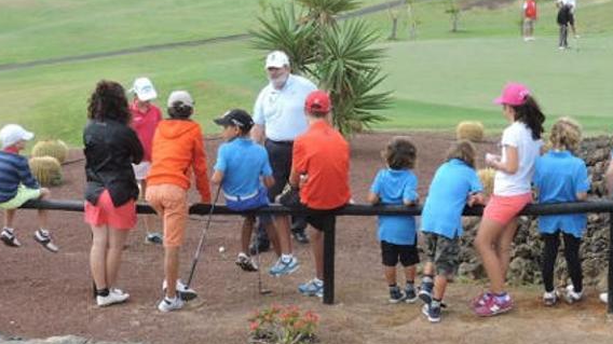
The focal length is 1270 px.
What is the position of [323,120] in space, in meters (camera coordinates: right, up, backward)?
(0.13, 0.40, -9.70)

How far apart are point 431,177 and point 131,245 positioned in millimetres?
4889

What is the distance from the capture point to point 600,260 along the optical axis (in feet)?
33.4

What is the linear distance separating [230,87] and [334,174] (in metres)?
16.3

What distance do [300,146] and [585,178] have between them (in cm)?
209

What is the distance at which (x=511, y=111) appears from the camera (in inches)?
355

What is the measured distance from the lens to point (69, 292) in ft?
33.6

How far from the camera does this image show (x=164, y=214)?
31.1 ft

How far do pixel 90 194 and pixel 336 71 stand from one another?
8.85 metres

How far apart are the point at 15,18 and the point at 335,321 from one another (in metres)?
44.2

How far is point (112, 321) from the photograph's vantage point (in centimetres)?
924

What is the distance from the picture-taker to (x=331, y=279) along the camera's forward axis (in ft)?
30.7

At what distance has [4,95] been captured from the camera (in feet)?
92.7

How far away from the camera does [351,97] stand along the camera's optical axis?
59.4 ft

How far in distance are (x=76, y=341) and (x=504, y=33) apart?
110 feet

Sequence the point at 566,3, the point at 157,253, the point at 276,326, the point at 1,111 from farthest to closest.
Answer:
the point at 566,3 → the point at 1,111 → the point at 157,253 → the point at 276,326

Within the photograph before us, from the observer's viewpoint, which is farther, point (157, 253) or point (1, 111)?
point (1, 111)

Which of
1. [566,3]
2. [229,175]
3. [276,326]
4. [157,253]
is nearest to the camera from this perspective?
[276,326]

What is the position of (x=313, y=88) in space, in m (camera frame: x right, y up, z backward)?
(0.06, 0.75, -11.51)

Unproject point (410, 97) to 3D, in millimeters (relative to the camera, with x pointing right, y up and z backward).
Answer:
(1879, 1345, -22953)

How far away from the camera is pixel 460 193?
9.02 meters

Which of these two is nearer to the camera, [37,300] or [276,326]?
[276,326]

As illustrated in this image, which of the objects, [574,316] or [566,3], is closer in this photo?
[574,316]
